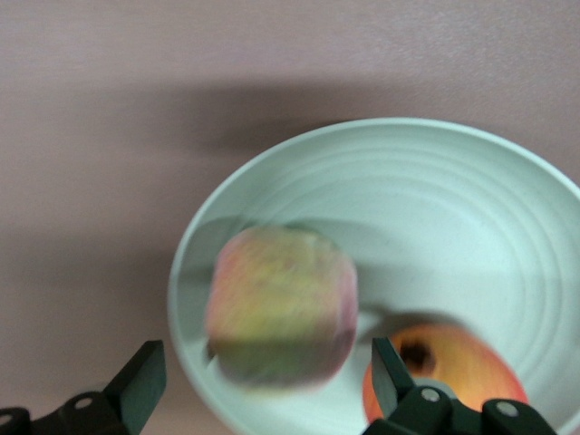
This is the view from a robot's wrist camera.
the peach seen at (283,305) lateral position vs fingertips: 7 mm to the right
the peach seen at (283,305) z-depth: 147 mm
